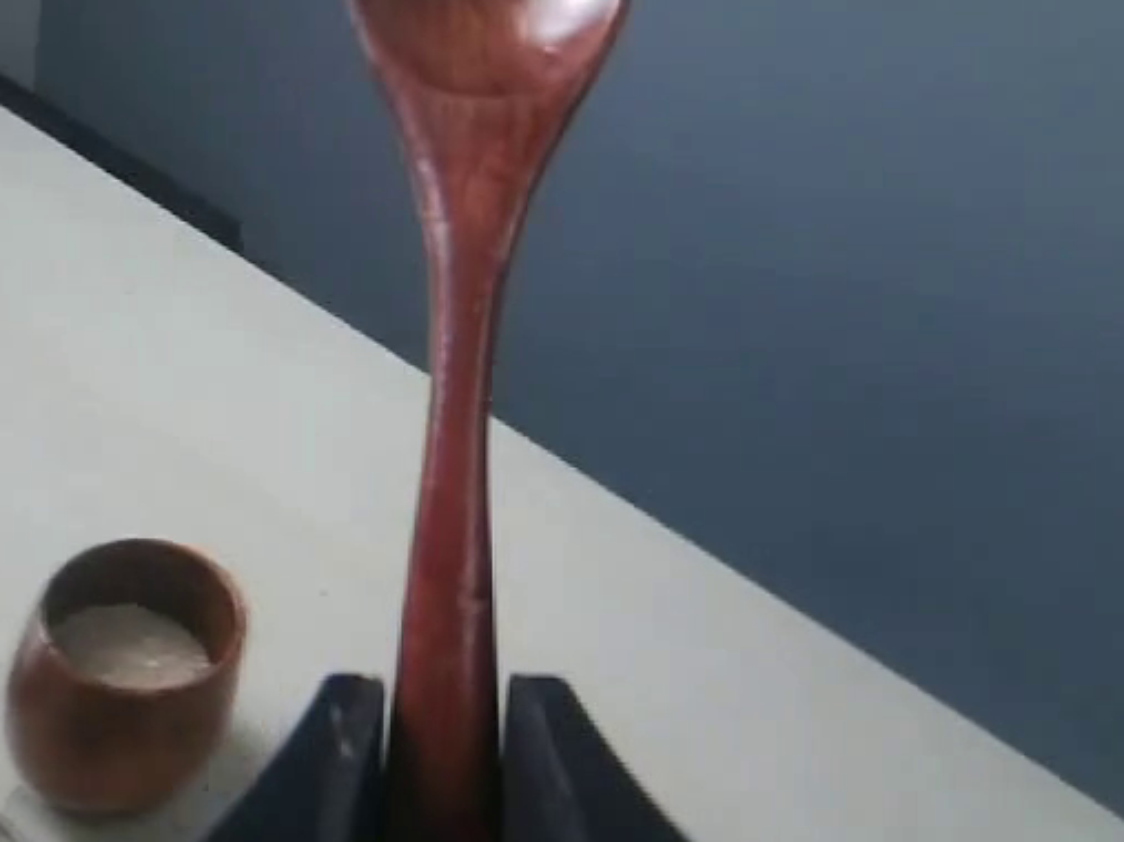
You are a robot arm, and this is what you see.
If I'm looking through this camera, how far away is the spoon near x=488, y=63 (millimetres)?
About 134 millimetres
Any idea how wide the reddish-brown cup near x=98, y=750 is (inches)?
About 2.7 inches
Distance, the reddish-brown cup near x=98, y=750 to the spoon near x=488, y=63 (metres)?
About 0.278 metres
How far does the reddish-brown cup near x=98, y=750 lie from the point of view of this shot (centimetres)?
About 34.4 centimetres
